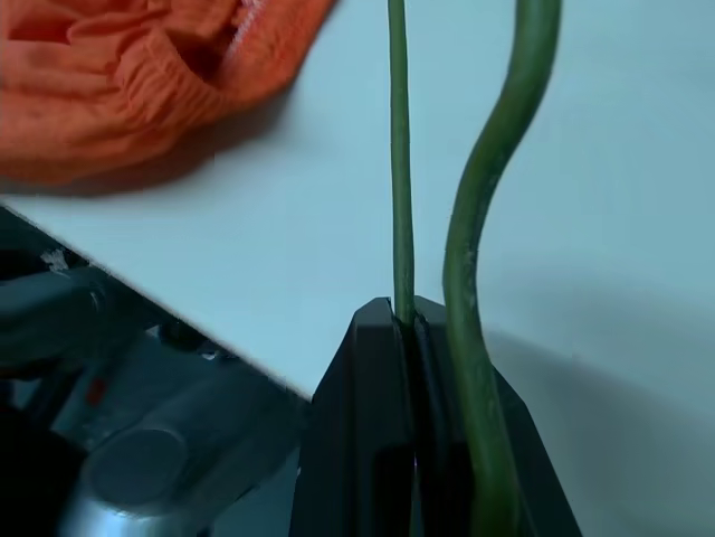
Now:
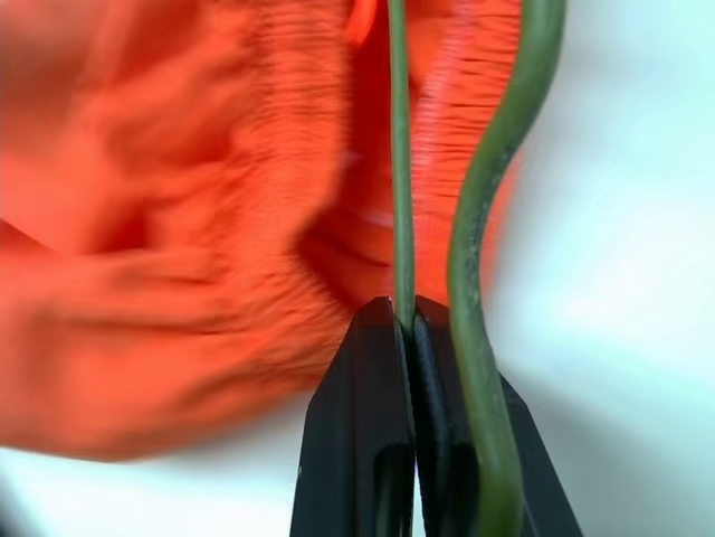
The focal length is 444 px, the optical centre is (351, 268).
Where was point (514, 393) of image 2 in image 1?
on the gripper
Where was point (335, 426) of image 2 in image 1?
on the gripper
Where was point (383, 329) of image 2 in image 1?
on the gripper
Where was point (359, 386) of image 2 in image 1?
on the gripper
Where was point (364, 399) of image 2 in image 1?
on the gripper
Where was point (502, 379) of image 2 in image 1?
on the gripper
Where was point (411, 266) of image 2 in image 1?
moved
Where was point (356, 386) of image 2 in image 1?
on the gripper
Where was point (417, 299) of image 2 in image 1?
on the gripper
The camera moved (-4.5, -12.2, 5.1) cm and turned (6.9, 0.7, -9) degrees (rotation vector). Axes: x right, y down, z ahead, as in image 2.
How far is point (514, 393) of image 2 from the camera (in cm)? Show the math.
Same point in image 1: it moves with the camera, so can't triangulate
Estimated depth ≈ 6.4 cm
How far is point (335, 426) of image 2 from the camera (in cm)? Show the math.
Same point in image 1: it moves with the camera, so can't triangulate
Estimated depth ≈ 6.3 cm
